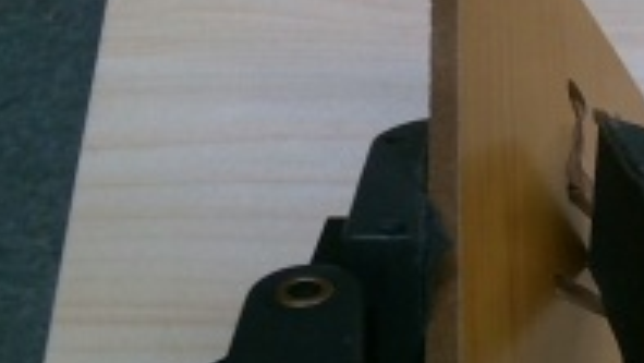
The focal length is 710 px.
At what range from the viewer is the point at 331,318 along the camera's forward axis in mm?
69

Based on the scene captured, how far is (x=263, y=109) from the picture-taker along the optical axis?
215mm

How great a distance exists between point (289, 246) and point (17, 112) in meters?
0.793

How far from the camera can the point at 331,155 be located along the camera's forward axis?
208 millimetres

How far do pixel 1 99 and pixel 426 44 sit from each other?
81.1 cm

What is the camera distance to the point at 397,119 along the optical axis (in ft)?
0.687

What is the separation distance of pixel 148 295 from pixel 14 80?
2.638ft

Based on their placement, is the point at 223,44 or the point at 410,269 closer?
the point at 410,269

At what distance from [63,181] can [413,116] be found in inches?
28.74

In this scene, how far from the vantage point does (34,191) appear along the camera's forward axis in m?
0.870

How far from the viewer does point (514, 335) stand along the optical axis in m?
0.083

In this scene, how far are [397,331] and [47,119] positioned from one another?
889 millimetres

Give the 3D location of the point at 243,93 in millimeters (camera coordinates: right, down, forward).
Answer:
(-22, -27, 218)

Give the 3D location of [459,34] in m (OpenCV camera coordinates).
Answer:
(0.017, -0.019, 0.087)

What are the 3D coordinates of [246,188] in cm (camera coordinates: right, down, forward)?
(-2.0, 0.2, 20.8)

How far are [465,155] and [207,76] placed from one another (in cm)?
14.9

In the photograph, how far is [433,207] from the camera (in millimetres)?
82

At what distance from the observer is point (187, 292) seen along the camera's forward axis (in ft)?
0.655

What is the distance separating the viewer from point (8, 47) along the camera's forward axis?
940 mm

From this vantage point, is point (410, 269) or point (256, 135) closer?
point (410, 269)
